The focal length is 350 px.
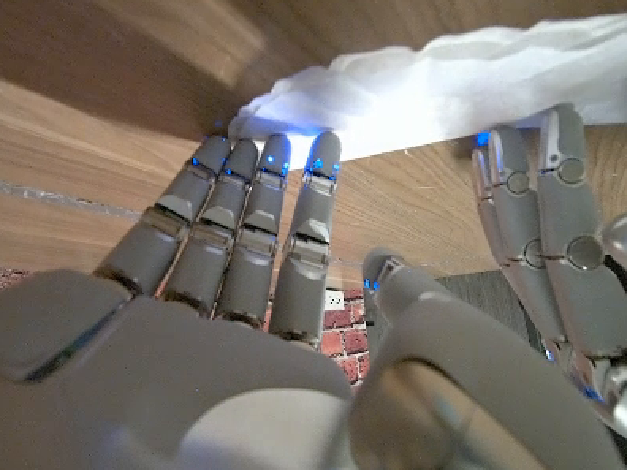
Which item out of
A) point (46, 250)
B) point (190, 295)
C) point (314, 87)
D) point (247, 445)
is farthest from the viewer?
point (46, 250)

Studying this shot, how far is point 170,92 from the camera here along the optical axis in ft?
0.368

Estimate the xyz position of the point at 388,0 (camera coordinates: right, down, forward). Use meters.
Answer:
(0.019, -0.056, 0.093)

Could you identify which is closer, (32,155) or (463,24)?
(463,24)

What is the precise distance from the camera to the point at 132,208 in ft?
0.626

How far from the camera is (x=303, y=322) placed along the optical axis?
97 millimetres

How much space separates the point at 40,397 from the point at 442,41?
4.86 inches

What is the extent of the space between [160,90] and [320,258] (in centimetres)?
7.2

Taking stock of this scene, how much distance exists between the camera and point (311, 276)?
10.5 cm

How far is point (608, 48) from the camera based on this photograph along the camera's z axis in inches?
4.73

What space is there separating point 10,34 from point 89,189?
9.0 cm

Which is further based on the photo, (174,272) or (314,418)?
(174,272)

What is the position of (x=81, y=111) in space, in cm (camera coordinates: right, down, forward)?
(-8.1, -4.0, 11.5)

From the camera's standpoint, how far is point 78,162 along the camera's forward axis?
14.2cm

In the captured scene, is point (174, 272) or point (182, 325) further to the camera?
point (174, 272)

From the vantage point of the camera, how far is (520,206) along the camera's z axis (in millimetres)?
160

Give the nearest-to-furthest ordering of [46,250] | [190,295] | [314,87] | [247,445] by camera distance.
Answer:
[247,445] → [190,295] → [314,87] → [46,250]

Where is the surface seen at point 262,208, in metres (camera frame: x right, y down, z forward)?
(-0.018, -0.008, 0.118)

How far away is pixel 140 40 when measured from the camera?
9.3 centimetres

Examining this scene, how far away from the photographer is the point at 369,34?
10.2 cm

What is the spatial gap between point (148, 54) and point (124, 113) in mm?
30

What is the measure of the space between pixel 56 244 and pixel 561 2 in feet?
0.936
